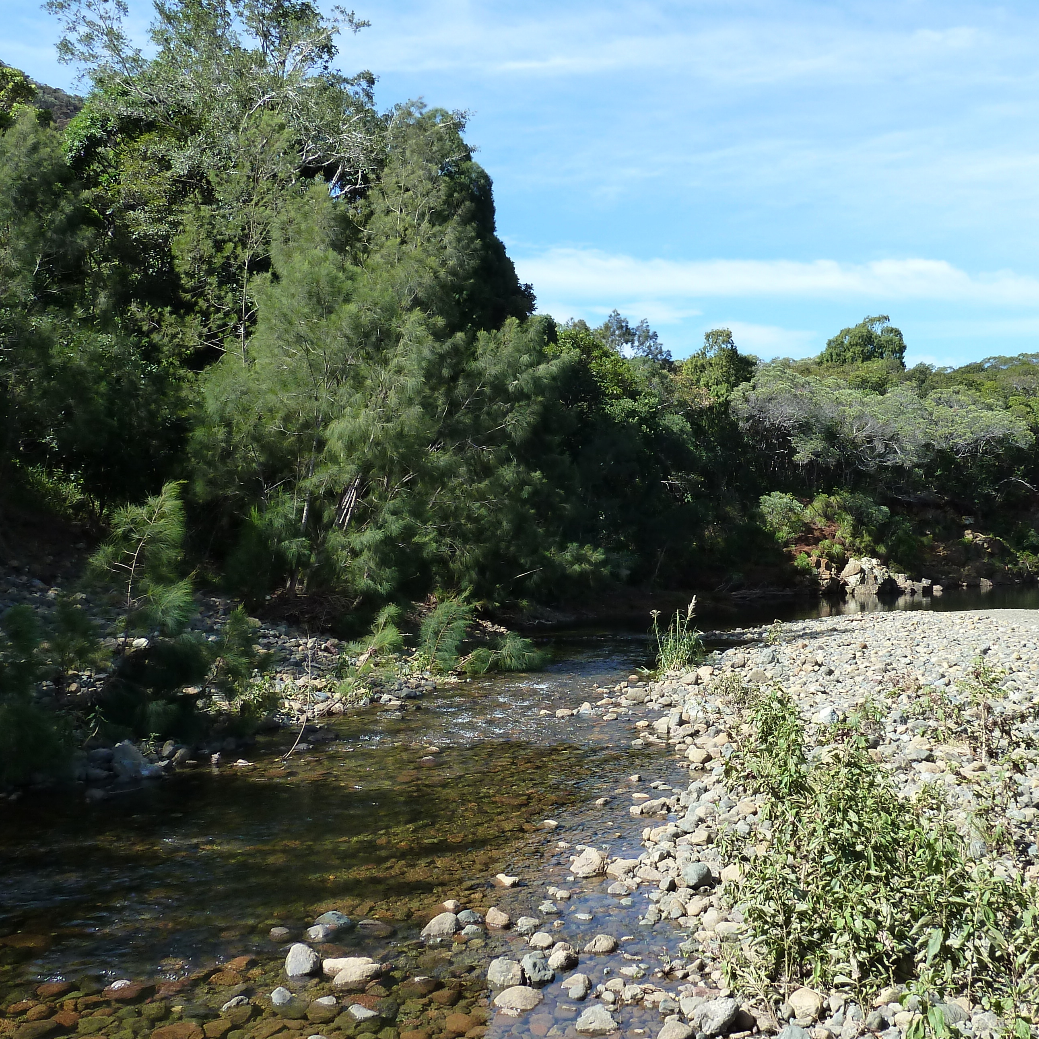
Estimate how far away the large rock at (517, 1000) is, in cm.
513.7
